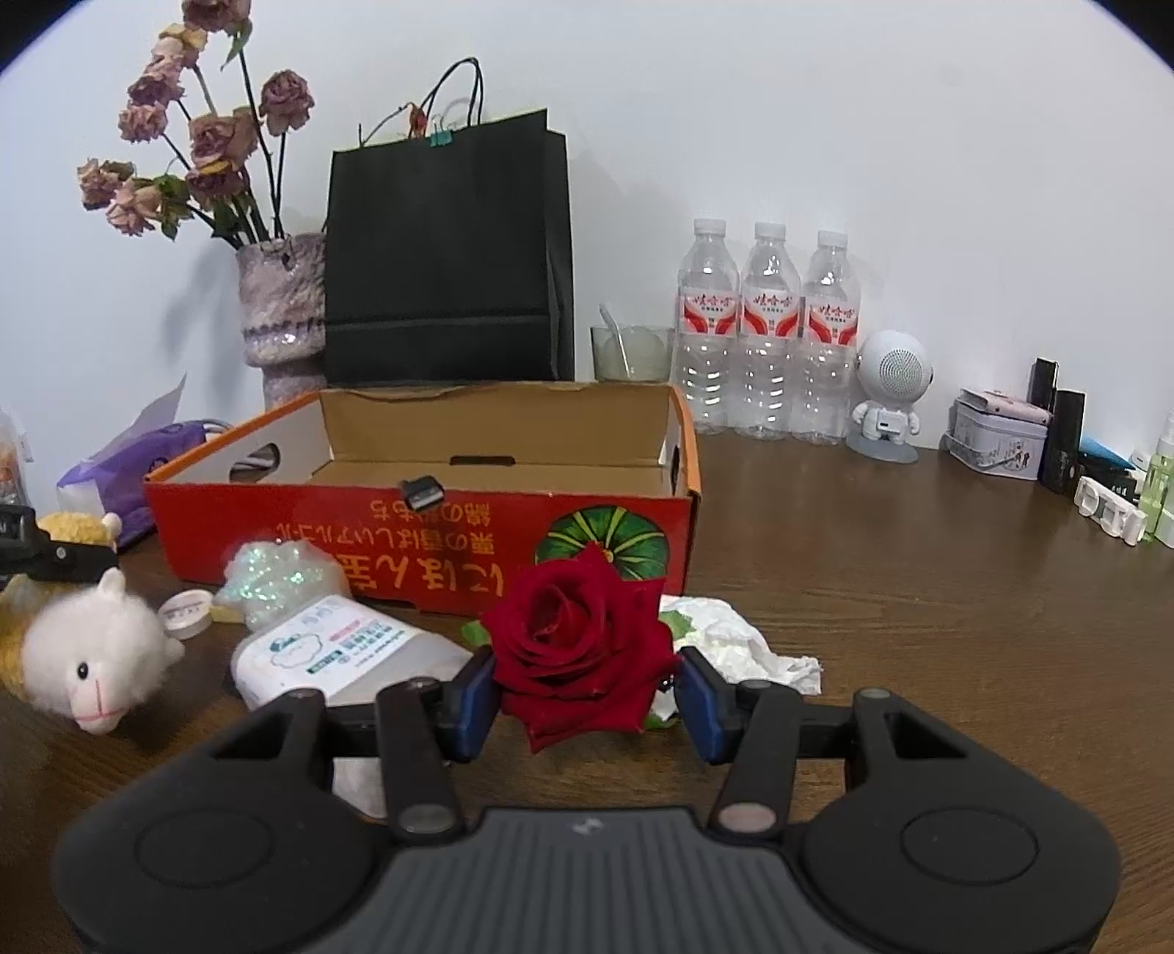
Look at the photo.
The red rose near (580, 641) has a width of 1.7 in.
The segment joining the red rose near (580, 641) and the box near (544, 472) has a length of 13.0 in.
